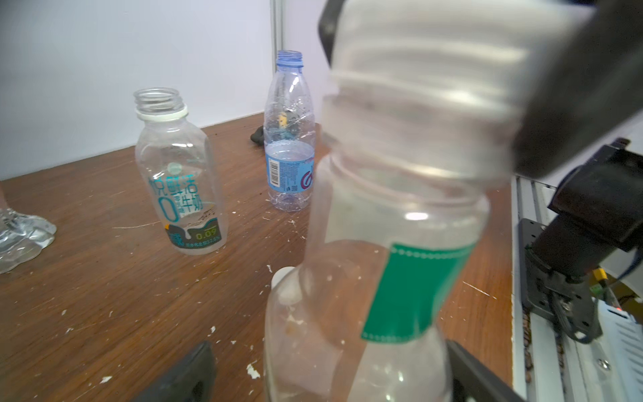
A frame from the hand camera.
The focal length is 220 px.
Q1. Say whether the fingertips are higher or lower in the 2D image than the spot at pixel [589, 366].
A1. higher

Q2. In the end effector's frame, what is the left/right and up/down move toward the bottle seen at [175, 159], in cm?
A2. 13.8 cm to the left, 3.9 cm up

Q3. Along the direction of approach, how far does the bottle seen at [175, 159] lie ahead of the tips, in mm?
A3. 150 mm

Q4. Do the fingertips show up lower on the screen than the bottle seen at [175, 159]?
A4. yes

